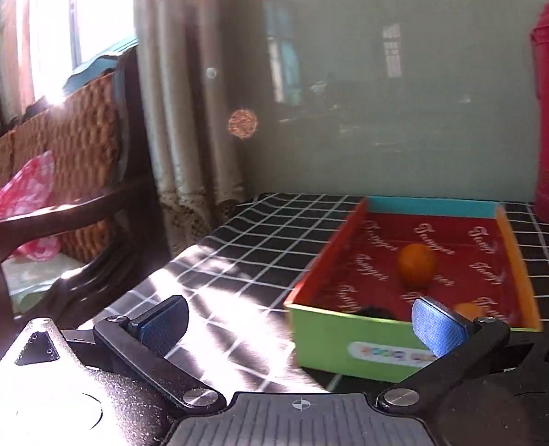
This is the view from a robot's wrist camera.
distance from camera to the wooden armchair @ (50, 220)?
about 51.8 centimeters
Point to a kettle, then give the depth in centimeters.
not in this picture
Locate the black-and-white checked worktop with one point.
(256, 248)
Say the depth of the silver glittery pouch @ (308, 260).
can't see any silver glittery pouch
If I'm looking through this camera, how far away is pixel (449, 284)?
about 30.1 centimeters
